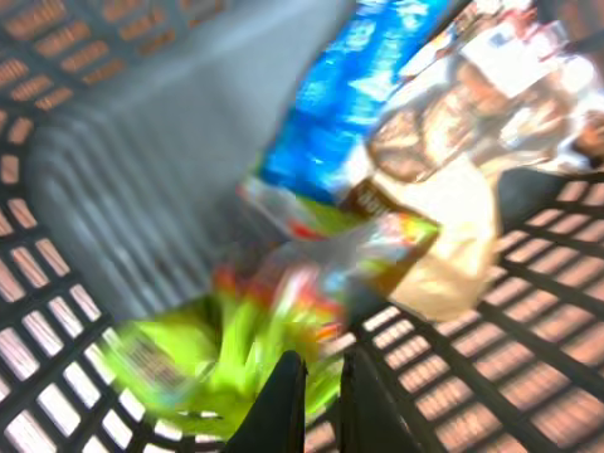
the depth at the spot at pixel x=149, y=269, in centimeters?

29.2 cm

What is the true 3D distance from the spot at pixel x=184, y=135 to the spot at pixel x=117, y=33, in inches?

3.0 in

